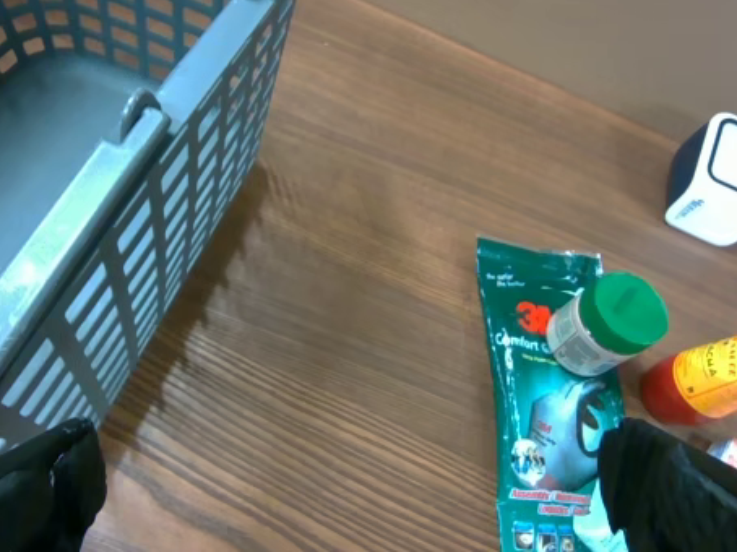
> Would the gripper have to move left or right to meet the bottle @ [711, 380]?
right
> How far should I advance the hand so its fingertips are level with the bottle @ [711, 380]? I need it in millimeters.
265 mm
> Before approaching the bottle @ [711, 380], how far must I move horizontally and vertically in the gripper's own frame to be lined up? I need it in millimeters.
right: 283 mm, then down: 199 mm
